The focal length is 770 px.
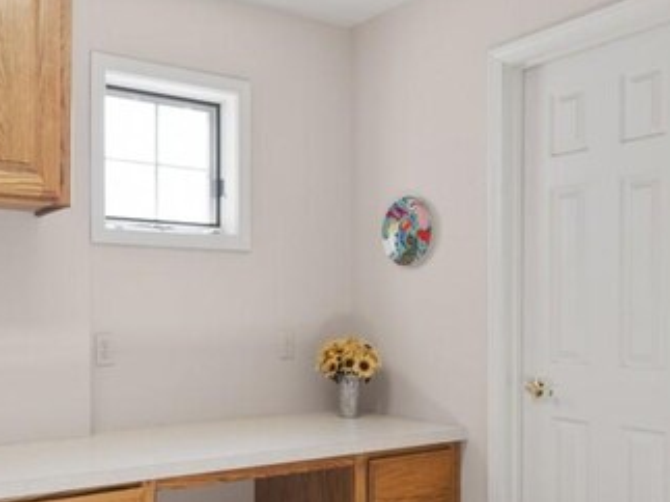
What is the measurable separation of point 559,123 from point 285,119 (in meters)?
1.10

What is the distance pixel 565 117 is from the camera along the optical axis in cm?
281

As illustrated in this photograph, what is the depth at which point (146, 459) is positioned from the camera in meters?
2.17

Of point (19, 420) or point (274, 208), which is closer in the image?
point (19, 420)

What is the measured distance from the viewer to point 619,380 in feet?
8.44

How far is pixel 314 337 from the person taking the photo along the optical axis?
333cm

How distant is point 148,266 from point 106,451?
80 cm

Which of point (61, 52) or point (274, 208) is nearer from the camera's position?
point (61, 52)

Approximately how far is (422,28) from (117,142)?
1290mm

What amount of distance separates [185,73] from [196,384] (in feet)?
3.96

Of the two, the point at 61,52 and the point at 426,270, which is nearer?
the point at 61,52

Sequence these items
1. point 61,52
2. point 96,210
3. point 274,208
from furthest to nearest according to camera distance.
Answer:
point 274,208, point 96,210, point 61,52

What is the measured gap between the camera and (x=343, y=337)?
3427mm

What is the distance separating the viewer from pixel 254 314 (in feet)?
10.4

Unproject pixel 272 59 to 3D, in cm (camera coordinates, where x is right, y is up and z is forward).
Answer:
(-27, 79, 330)

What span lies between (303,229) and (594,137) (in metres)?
1.19

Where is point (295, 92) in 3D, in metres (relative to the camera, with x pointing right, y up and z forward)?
(-0.18, 0.67, 3.36)

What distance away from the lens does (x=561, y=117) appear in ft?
9.25

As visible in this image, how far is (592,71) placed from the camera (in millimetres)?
2735

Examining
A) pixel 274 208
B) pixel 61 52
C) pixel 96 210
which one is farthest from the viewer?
pixel 274 208

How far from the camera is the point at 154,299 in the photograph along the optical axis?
2.88 metres

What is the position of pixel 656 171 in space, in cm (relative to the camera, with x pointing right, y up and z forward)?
(97, 23, 253)

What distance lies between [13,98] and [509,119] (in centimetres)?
170
